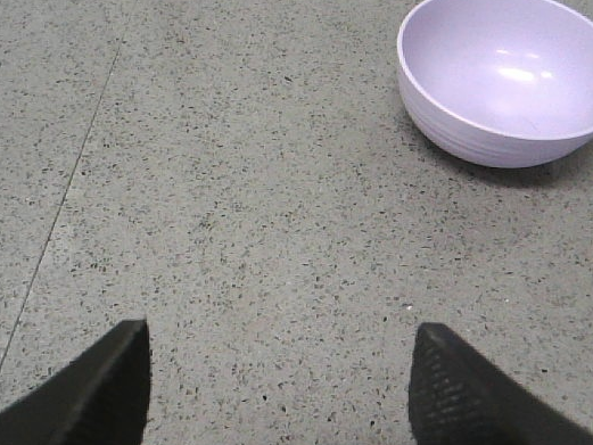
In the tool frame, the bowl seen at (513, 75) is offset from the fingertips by 156 mm to the right, 27 mm up and 286 mm forward.
